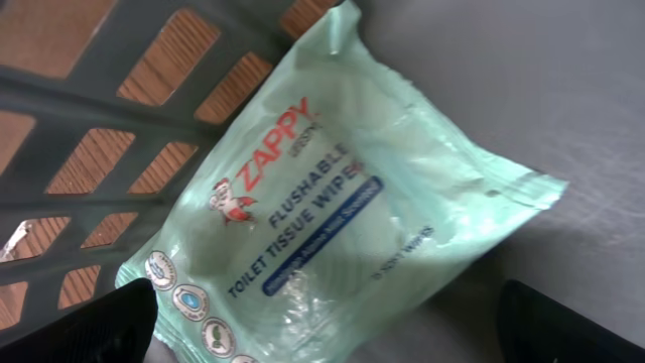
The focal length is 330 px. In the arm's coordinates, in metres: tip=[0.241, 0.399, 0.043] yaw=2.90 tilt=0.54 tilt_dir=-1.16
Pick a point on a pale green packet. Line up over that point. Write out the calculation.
Pale green packet: at (346, 203)
Going straight down, the gripper lands at: (321, 297)
Gap right in the image ≈ 0.007 m
Gap up in the image ≈ 0.027 m
Image right, in the arm's axes = (cos(yaw), sin(yaw)) = (cos(2.90), sin(2.90)) = (-0.971, 0.239)
Image up, in the arm's axes = (-sin(yaw), cos(yaw)) = (-0.239, -0.971)
Move = gap right × image right + gap up × image up = 0.007 × (-0.971, 0.239) + 0.027 × (-0.239, -0.971) = (-0.013, -0.025) m
New position = tip + move = (0.241, 0.399) + (-0.013, -0.025) = (0.228, 0.374) m
Length of the move = √((-0.013)² + (-0.025)²) = 0.028 m
Lined up before moving (within 0.02 m)? 0.028 ≥ 0.02, so no
